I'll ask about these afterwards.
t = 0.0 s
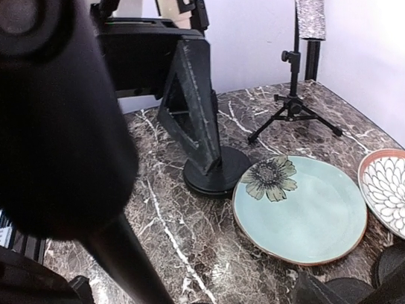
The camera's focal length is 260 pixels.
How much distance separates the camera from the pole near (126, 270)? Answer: 2.3 inches.
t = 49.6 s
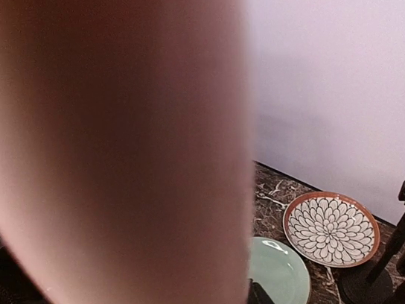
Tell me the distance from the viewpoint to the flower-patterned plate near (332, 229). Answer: 18.2 inches.
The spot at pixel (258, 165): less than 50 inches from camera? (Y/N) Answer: Y.
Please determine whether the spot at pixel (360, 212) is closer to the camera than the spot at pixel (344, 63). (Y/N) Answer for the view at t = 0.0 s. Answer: Y.
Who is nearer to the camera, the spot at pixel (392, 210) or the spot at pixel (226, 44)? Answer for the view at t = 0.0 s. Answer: The spot at pixel (392, 210).
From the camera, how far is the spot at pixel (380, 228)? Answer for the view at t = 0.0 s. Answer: 12.0 inches.
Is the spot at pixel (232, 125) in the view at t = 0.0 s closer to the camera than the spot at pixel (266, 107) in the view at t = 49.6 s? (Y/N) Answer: Y.
